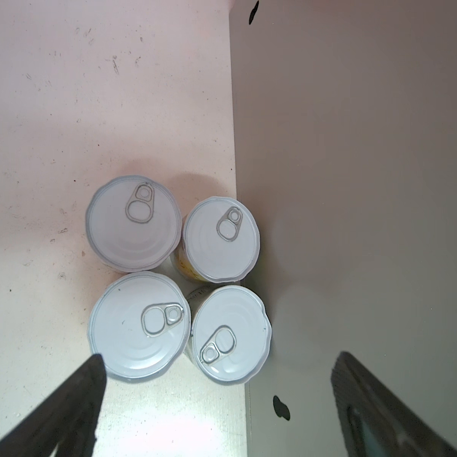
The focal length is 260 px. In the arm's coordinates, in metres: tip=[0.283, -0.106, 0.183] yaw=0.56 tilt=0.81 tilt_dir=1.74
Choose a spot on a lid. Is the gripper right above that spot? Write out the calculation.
Lid: pixel (141, 313)
Where the gripper would land: (160, 336)
Gap right in the picture ≈ -0.015 m
Gap up in the picture ≈ 0.015 m
Picture right, in the arm's axes = (cos(yaw), sin(yaw)) = (cos(0.56), sin(0.56)) = (0.847, 0.531)
Picture up, in the arm's axes = (-sin(yaw), cos(yaw)) = (-0.531, 0.847)
Move = gap right * picture right + gap up * picture up = -0.015 * (0.847, 0.531) + 0.015 * (-0.531, 0.847) = (-0.021, 0.005) m
New position = tip + move = (0.283, -0.106) + (-0.021, 0.005) = (0.262, -0.101) m
Length of the move = sqrt((-0.021)^2 + 0.005^2) = 0.022 m
Lined up (within 0.02 m)? 0.022 >= 0.02, so no
